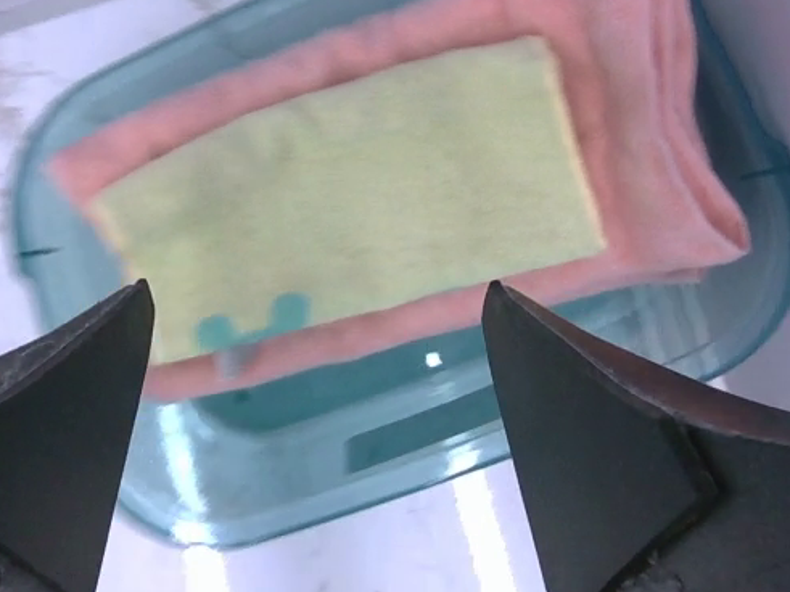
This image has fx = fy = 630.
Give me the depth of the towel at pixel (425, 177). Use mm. 333 millimeters.
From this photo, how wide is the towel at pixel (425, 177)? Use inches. 4.7 inches.
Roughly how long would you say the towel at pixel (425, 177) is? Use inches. 9.6 inches.
